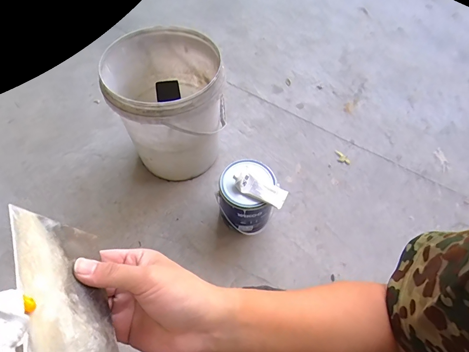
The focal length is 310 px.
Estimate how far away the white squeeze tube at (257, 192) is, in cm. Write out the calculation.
Edges: (233, 177), (284, 201)
Real size ≈ 14.1 cm
Size in the image = √((284 − 233)² + (201 − 177)²) = 56 px
Distance = focal length × real size / size in the image = 310 × 14.1 / 56 = 78.1 cm
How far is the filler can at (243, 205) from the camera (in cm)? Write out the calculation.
Edges: (247, 159), (247, 235)
Real size ≈ 20.6 cm
Size in the image = 235 − 159 = 76 px
Distance = focal length × real size / size in the image = 310 × 20.6 / 76 = 84.0 cm
